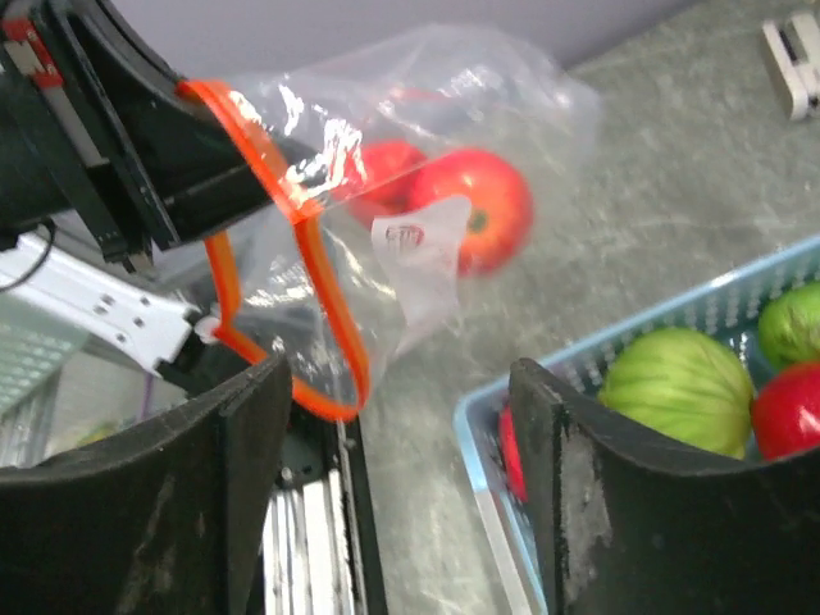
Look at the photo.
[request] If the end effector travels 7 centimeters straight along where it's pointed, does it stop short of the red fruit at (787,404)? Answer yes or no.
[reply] No
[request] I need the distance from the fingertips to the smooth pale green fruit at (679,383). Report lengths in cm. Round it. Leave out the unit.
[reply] 21
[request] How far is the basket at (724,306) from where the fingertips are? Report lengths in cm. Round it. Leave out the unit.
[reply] 29
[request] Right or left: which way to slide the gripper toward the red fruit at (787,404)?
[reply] right
